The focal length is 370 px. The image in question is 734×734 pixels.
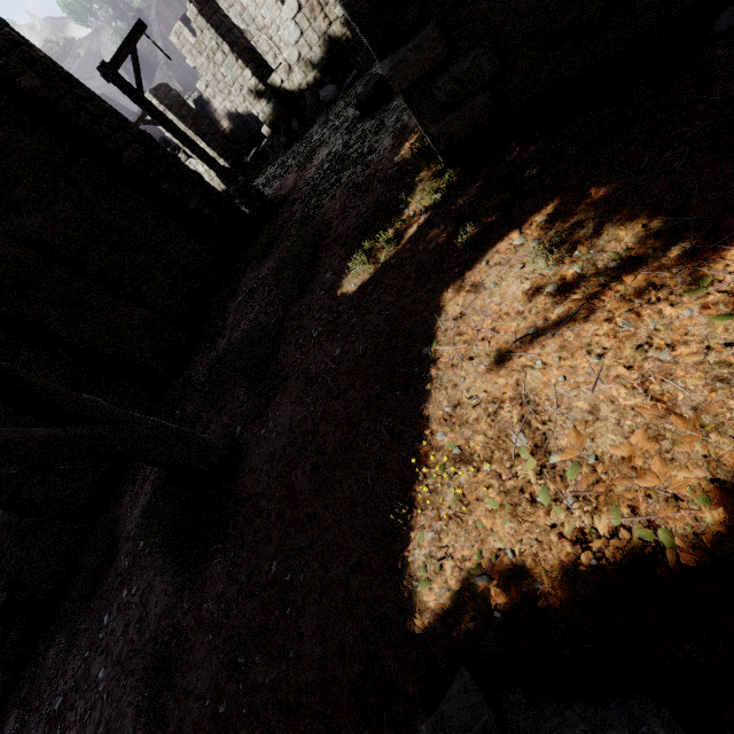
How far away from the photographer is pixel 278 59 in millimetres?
18828

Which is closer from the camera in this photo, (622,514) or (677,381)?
(622,514)

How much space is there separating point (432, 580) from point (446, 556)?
0.59 feet

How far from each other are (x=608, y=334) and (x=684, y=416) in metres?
0.72

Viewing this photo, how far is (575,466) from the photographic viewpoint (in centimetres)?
220

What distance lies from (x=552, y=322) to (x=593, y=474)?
1.20 m

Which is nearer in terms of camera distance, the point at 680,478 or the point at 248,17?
the point at 680,478

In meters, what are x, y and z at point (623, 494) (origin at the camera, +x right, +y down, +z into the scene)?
(1.38, 0.69, 1.97)

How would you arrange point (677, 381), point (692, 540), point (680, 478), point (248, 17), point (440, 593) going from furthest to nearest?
point (248, 17) > point (440, 593) > point (677, 381) > point (680, 478) > point (692, 540)

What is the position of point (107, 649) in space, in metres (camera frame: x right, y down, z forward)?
(-3.40, 3.70, 4.80)

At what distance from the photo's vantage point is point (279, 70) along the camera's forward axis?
47.5ft

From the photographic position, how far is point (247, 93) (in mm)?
15180

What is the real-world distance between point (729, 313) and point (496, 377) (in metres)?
1.38

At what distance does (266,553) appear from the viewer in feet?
12.1

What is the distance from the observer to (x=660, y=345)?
7.39 feet

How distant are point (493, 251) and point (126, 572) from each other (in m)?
6.76

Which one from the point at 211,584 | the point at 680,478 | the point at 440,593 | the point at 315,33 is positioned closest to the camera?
the point at 680,478

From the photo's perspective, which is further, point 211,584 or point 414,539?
point 211,584

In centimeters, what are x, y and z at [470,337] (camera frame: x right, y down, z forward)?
(94, -26, 331)

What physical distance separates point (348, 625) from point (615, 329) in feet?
9.28

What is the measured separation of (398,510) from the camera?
2904mm

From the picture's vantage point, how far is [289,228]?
891 cm

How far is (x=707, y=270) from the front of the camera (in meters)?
2.29
